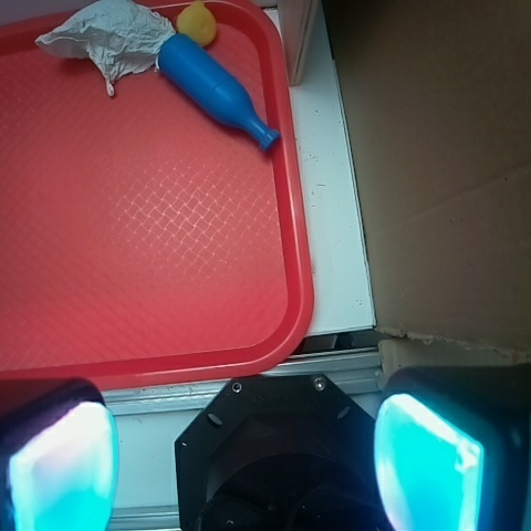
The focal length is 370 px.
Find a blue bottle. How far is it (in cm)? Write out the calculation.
Pixel: (217, 91)
Endpoints: (163, 43), (273, 143)
Apparent span = sqrt((273 - 163)**2 + (143 - 43)**2) = 149 px
True span ~ 11.3 cm
Depth = focal length * true span / apparent span = 370 * 11.3 / 149 = 28.1 cm
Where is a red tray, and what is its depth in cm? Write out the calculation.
Pixel: (118, 278)
Endpoints: (83, 62), (109, 388)
Apparent span = sqrt((109 - 83)**2 + (388 - 62)**2) = 327 px
True span ~ 26.6 cm
Depth = focal length * true span / apparent span = 370 * 26.6 / 327 = 30.1 cm
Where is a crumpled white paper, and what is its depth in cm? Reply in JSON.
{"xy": [114, 34], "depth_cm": 26.0}
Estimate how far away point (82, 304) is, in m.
0.283
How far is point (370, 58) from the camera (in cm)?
22.7
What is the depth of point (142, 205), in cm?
28.6
